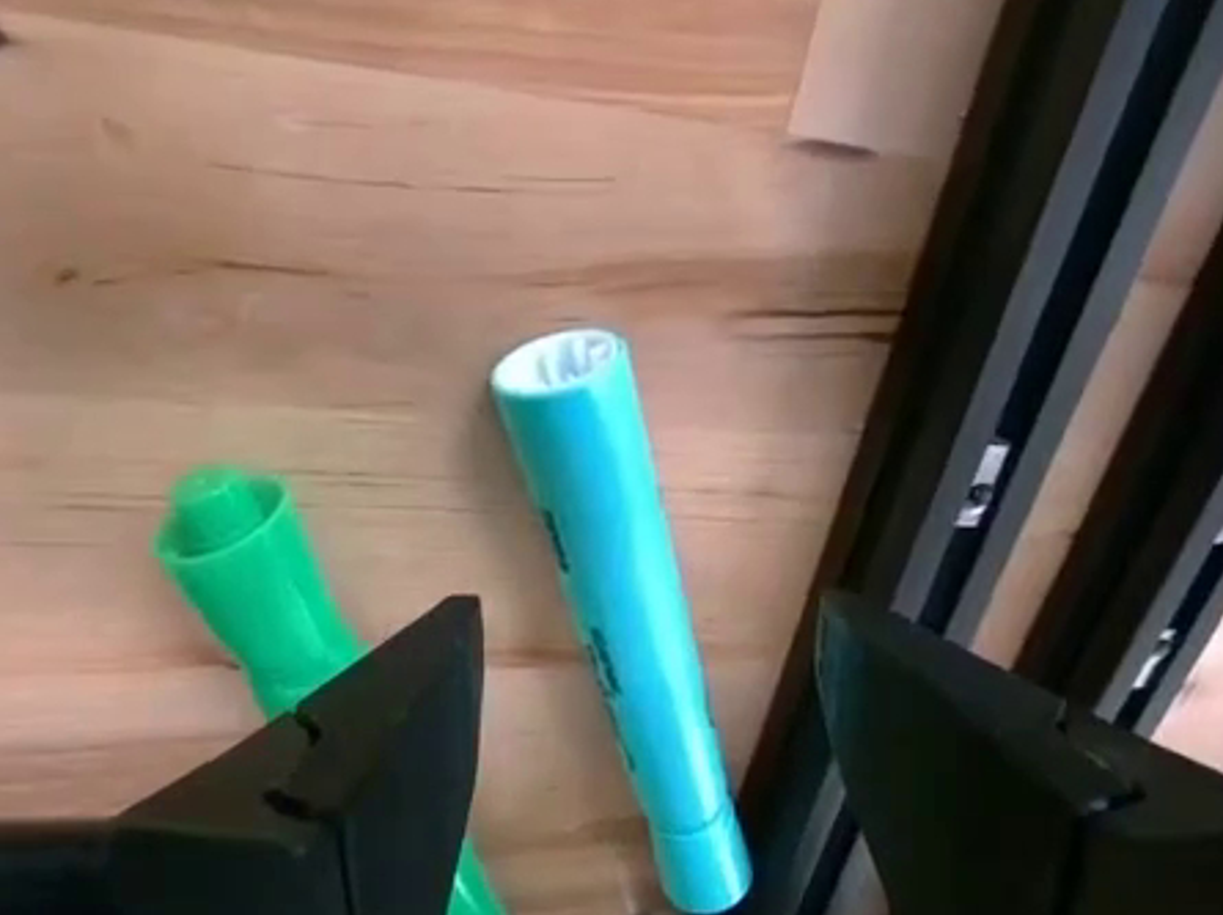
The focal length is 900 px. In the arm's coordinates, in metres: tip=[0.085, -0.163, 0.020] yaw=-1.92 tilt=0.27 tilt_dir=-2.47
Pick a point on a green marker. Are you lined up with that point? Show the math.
Green marker: at (234, 545)
Spot straight below the gripper: (621, 547)
Gap right in the picture ≈ -0.050 m
Gap up in the picture ≈ 0.007 m
Picture right, in the arm's axes = (cos(yaw), sin(yaw)) = (cos(-1.92), sin(-1.92)) = (-0.342, -0.940)
Picture up, in the arm's axes = (-sin(yaw), cos(yaw)) = (0.940, -0.342)
Move = gap right × picture right + gap up × picture up = -0.050 × (-0.342, -0.940) + 0.007 × (0.940, -0.342) = (0.024, 0.045) m
Target = tip + move = (0.085, -0.163) + (0.024, 0.045) = (0.109, -0.118) m
Length of the move = √(0.024² + 0.045²) = 0.051 m
Lined up (within 0.02 m)? 0.051 ≥ 0.02, so no
